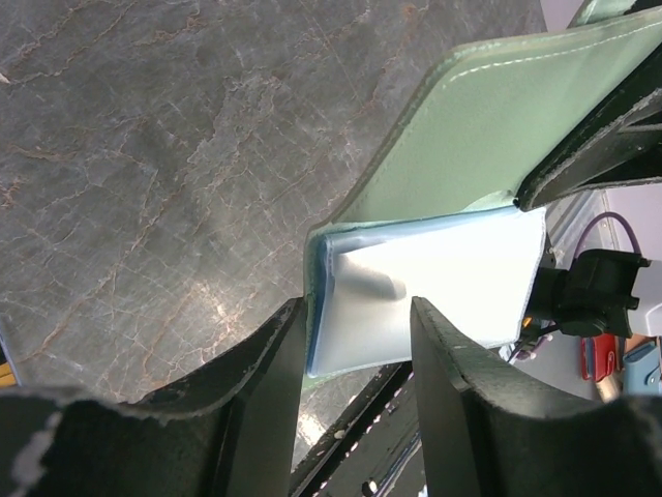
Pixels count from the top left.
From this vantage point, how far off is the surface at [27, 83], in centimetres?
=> 25.5cm.
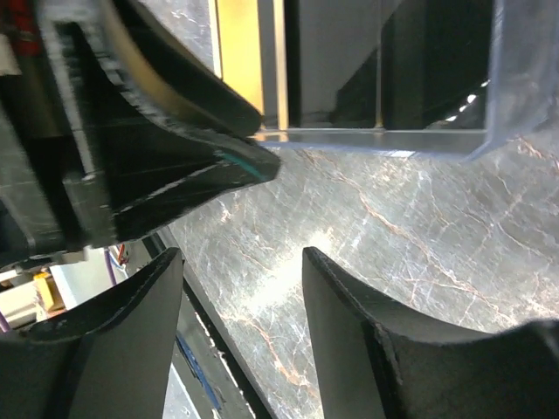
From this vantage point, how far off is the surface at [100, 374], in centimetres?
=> 6.1cm.
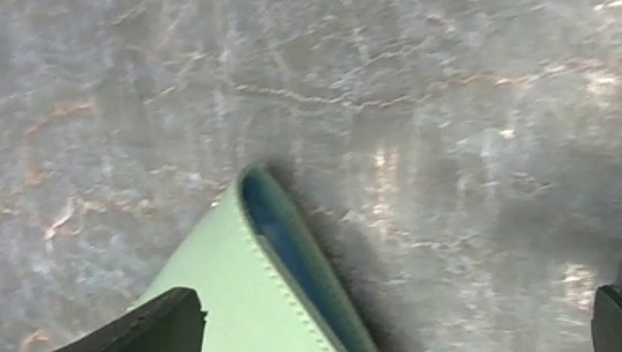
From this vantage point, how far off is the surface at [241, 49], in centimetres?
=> 21.0cm.
